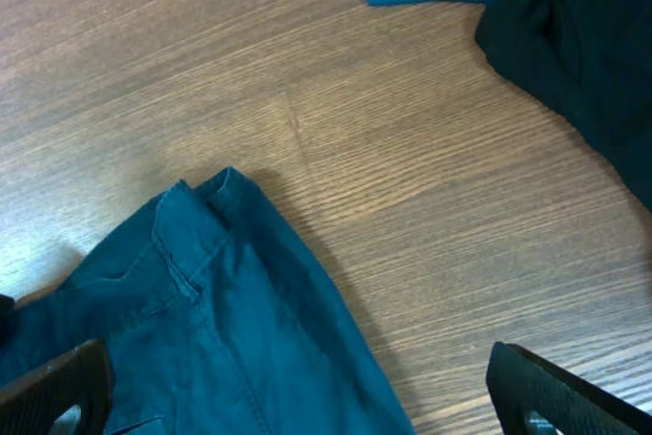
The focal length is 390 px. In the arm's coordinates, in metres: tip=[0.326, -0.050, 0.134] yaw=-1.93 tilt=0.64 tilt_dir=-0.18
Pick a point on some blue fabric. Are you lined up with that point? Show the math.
Blue fabric: at (204, 295)
Where the gripper would land, going straight down: (340, 322)
Error right in the picture ~ -0.084 m
Error up in the picture ~ 0.014 m
Picture right, in the arm's axes = (cos(yaw), sin(yaw)) = (cos(-1.93), sin(-1.93)) = (-0.352, -0.936)
Picture up, in the arm's axes = (-sin(yaw), cos(yaw)) = (0.936, -0.352)
Move = error right * picture right + error up * picture up = -0.084 * (-0.352, -0.936) + 0.014 * (0.936, -0.352) = (0.043, 0.074) m
New position = tip + move = (0.326, -0.050) + (0.043, 0.074) = (0.369, 0.024) m
Distance to move = sqrt(0.043**2 + 0.074**2) = 0.086 m
Lined up (within 0.02 m)? 0.086 >= 0.02, so no
